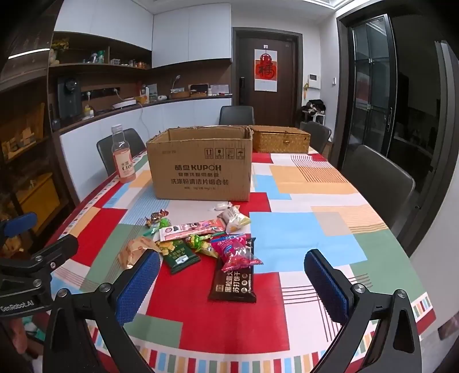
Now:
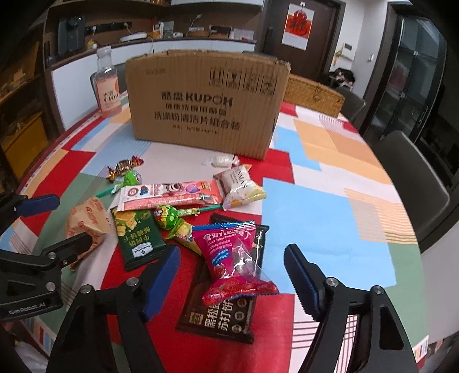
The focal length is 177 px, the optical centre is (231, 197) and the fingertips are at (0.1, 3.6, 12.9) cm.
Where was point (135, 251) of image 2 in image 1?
[178, 260]
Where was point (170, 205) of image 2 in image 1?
[194, 234]
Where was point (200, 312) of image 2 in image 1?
[221, 284]
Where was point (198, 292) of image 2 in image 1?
[218, 274]
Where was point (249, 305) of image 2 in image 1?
[249, 276]
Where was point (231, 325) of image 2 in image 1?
[240, 288]
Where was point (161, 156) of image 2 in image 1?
[180, 208]
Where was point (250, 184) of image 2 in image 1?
[240, 215]
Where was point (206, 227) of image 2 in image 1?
[217, 240]
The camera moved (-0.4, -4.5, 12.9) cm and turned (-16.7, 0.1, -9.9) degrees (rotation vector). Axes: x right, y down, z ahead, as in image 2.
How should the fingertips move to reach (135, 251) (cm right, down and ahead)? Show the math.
Same point in image 1: (178, 260)
Lens distortion: large, but it mostly cancels out here
Without the rotation = (178, 260) rotated by (16.7, -0.1, 9.9) degrees = (175, 197)
Disparity in y = 197 - 251 = -54 px
Pixels from centre = 197 - 197 = 0 px
Depth = (focal length × move down - pixels from centre × move ahead) / disparity = (177 × (-4.5) - 0 × 12.9) / (-54) = (-796.5 - 0) / (-54) = -796.5 / (-54) = 14.8 cm
Right of the camera ≈ -9.4 cm
Down from the camera ≈ 5.2 cm
Offset = (right, down, depth) - fingertips = (-9.4, 5.2, 14.8) - (0.1, 3.6, 12.9) = (-9.5, 1.6, 1.9) cm
Between the fingers? no
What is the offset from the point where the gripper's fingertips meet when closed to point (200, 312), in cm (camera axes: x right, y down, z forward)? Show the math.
Same point in image 1: (221, 284)
Lens distortion: too large to triangulate
Estimated depth ≈ 11.7 cm
Right of the camera ≈ -2.5 cm
Down from the camera ≈ 9.1 cm
Offset = (right, down, depth) - fingertips = (-2.5, 9.1, 11.7) - (0.1, 3.6, 12.9) = (-2.6, 5.5, -1.2) cm
Between the fingers? no
